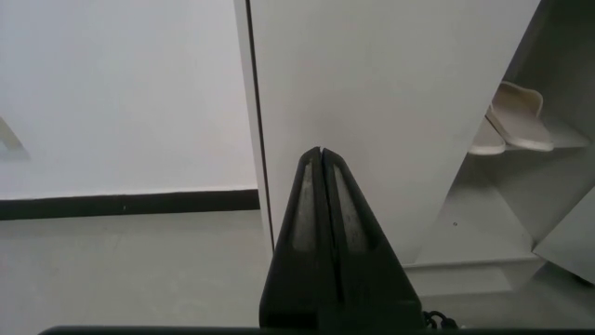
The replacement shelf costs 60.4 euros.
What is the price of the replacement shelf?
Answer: 60.4 euros
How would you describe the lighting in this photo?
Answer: Dim and rather grey
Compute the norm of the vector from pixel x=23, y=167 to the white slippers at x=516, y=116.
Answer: 0.979 m
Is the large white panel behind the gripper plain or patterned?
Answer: Plain, with no pattern
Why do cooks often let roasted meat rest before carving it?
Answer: Resting helps the meat keep more of its juices when it is cut.
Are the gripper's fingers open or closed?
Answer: The gripper's fingers are closed together.
